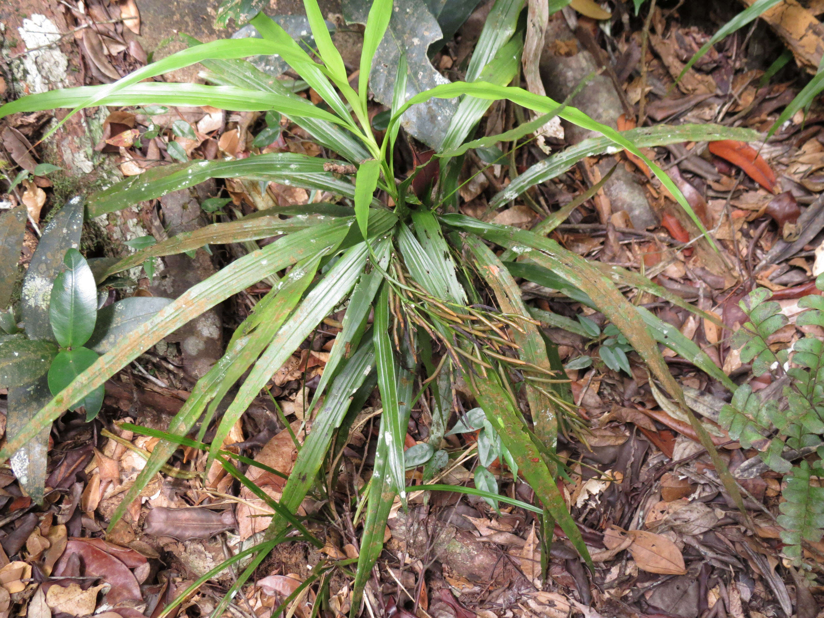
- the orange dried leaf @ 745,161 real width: 30 mm.
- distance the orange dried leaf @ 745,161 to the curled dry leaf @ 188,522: 797 mm.
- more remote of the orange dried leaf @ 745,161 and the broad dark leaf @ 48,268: The orange dried leaf.
